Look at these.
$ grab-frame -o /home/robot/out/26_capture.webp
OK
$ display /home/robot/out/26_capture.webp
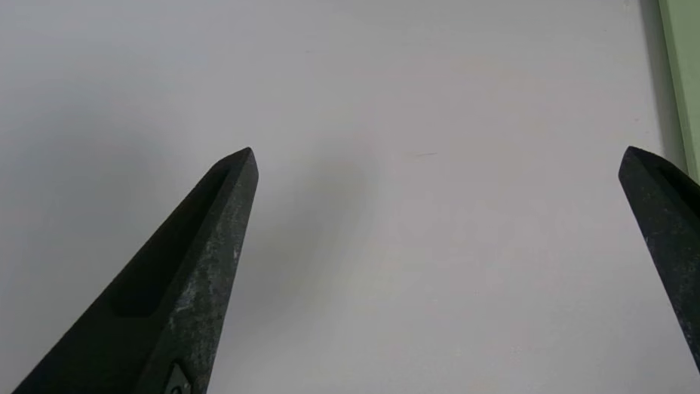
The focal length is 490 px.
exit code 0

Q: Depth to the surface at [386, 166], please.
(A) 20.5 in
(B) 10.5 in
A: (B)
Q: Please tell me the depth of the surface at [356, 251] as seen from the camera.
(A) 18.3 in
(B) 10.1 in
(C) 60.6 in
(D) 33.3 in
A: (B)
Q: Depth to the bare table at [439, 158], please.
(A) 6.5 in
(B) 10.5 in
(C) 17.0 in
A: (B)
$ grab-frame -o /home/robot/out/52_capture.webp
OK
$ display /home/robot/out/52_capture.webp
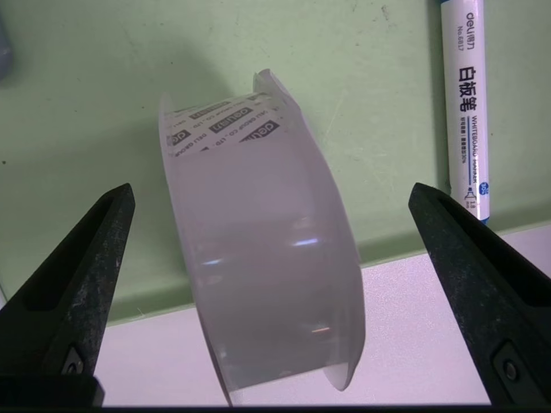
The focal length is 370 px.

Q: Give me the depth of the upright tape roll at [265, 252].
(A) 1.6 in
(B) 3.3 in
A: (B)
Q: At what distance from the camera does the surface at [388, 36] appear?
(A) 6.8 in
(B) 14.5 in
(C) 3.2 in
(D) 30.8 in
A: (A)
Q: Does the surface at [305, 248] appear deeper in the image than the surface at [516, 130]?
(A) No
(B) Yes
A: (A)
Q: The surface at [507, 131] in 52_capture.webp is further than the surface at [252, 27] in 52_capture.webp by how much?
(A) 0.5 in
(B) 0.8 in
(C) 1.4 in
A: (C)
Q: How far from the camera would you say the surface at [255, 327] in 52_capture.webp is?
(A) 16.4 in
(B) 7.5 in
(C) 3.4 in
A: (C)
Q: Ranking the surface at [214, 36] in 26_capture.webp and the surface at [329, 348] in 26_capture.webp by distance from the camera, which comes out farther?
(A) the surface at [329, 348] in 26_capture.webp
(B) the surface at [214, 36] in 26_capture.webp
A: (B)
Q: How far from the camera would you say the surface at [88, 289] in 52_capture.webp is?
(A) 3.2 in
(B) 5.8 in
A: (A)
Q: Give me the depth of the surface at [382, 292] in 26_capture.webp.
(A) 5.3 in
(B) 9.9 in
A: (B)
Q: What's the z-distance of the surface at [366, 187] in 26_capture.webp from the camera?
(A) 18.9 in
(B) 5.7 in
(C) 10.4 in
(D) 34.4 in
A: (C)
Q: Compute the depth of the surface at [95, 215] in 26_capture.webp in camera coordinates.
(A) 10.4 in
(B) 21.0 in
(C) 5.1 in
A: (A)
